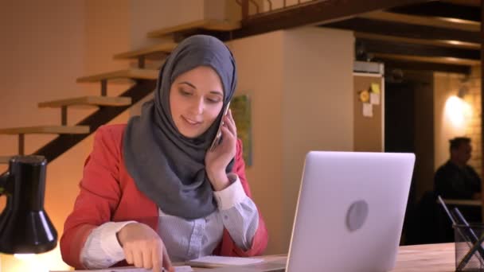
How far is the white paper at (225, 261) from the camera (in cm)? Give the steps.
Opposite edges: (186, 262), (264, 261)
Real size ~ 20.6 cm
Size in the image = sqrt((264 - 186)**2 + (262 - 261)**2) = 78 px
Focal length ~ 760 px
Depth = focal length * real size / size in the image = 760 * 20.6 / 78 = 200.7 cm
